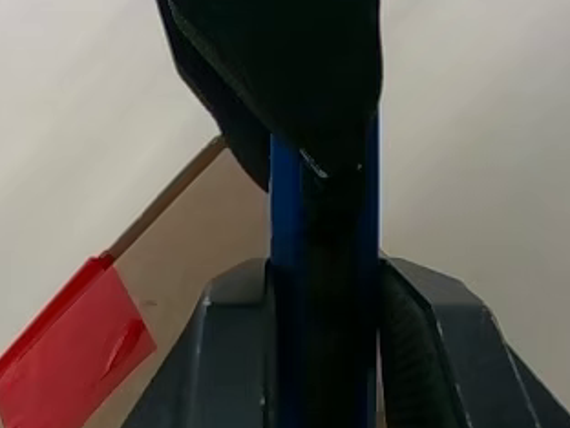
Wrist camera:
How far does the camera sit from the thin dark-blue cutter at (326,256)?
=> It's about 0.090 metres away.
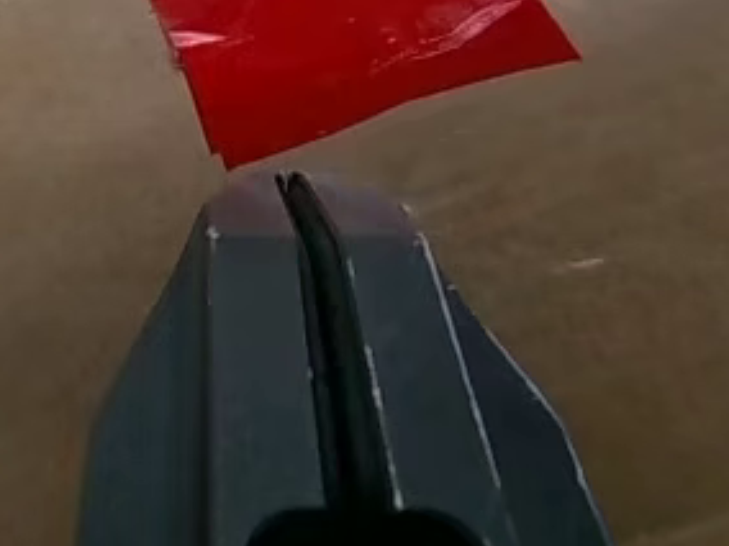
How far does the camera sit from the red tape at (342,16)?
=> It's about 0.130 metres away.
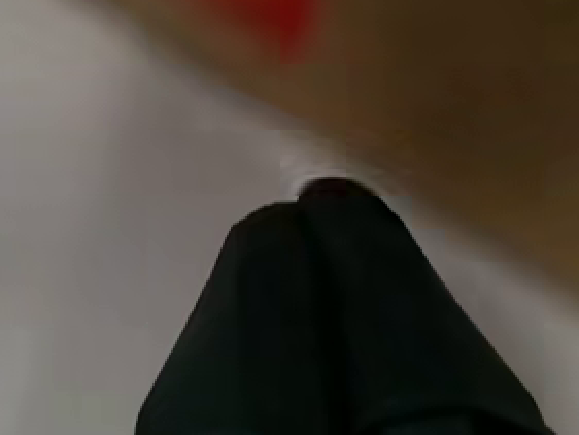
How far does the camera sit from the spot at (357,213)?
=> It's about 0.078 metres away.
